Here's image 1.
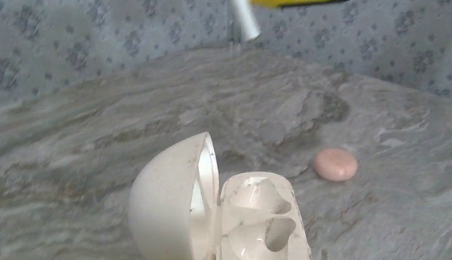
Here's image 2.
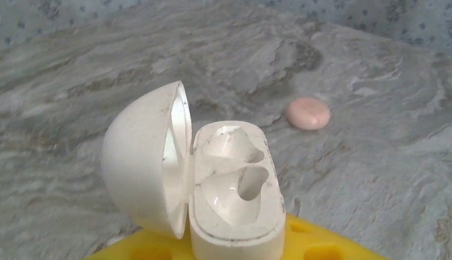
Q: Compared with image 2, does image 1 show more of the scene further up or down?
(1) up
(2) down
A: 1
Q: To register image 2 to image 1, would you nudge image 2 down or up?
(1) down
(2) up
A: 1
